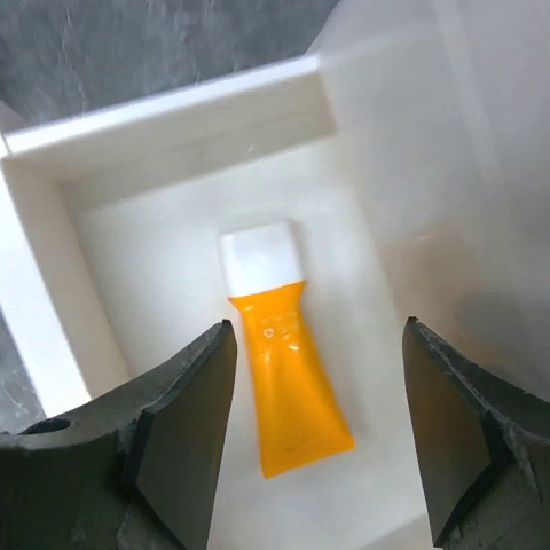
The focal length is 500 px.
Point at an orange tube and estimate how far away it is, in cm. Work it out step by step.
Pixel: (285, 367)
Endpoints: (251, 228), (310, 463)
Span in pixels = sqrt((310 - 251)**2 + (463 - 228)**2) = 242 px
Actual span ~ 11.3 cm
Distance = focal length * actual span / span in pixels = 500 * 11.3 / 242 = 23.3 cm
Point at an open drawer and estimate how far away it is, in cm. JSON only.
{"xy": [173, 120], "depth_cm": 15.9}
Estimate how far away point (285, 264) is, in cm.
20.9
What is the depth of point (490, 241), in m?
0.107
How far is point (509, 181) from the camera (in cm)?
9.5
